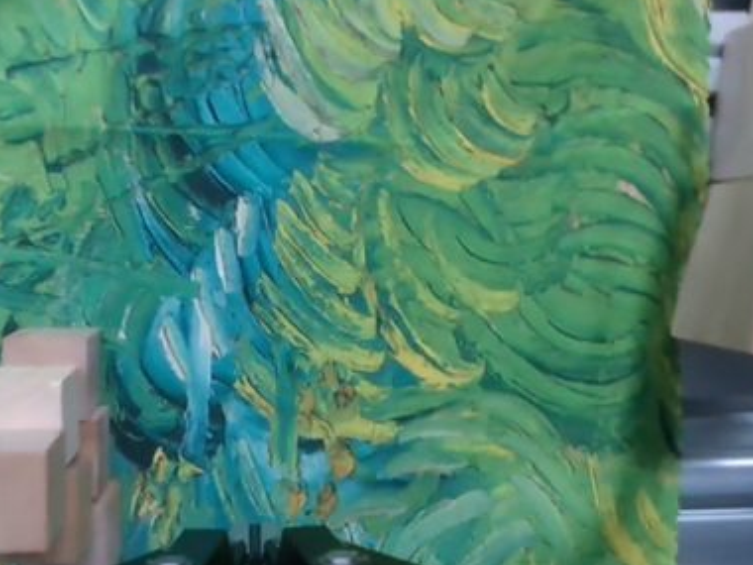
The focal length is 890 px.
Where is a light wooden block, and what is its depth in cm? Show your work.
Pixel: (8, 466)
Endpoints: (6, 431), (6, 552)
Apparent span = 552 - 431 = 121 px
Physical span ~ 3.6 cm
Depth = focal length * physical span / apparent span = 890 * 3.6 / 121 = 26.5 cm
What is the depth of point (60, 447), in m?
0.286
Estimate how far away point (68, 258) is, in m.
0.347
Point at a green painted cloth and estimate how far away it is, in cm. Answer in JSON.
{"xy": [312, 161], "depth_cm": 34.7}
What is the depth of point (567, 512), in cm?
35.8
